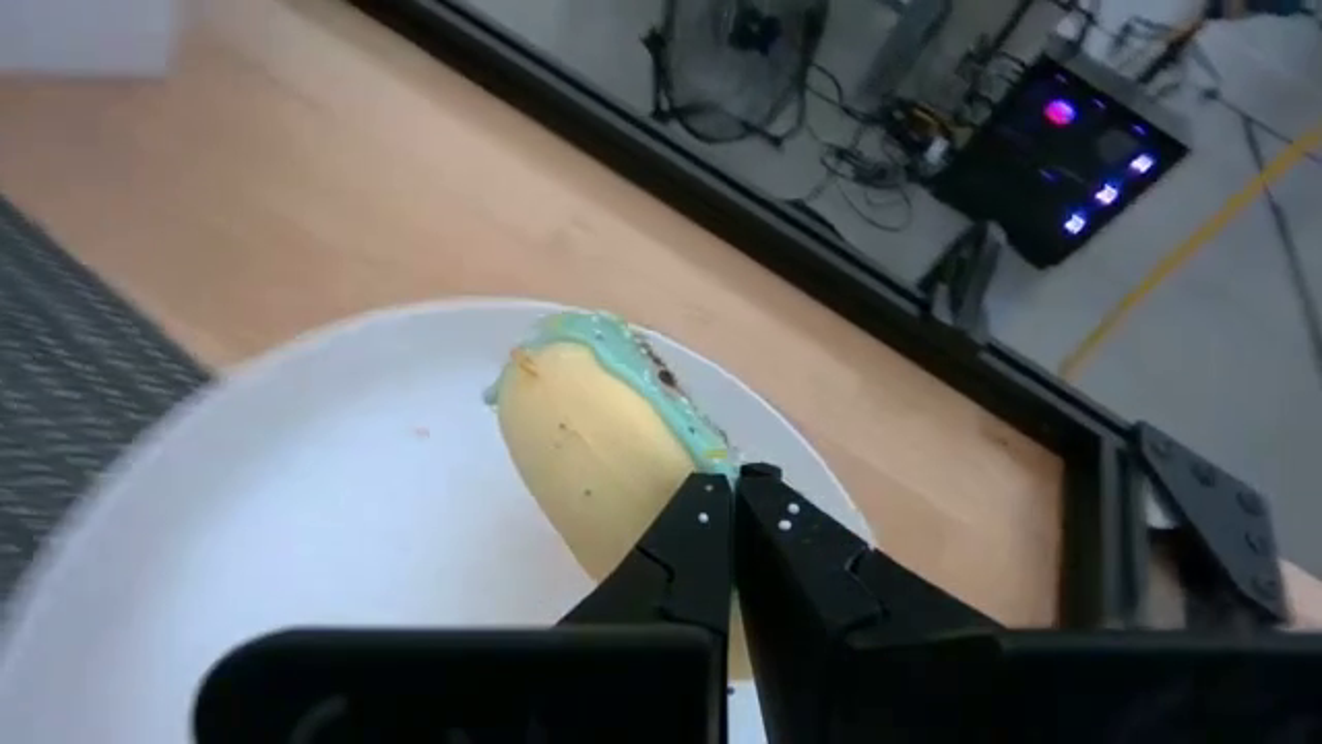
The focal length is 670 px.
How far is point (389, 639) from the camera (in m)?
0.035
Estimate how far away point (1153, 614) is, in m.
0.239
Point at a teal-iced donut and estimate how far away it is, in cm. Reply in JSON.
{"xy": [600, 447], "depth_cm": 11.1}
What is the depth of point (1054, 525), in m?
0.264
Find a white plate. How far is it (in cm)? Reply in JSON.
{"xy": [246, 540], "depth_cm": 14.9}
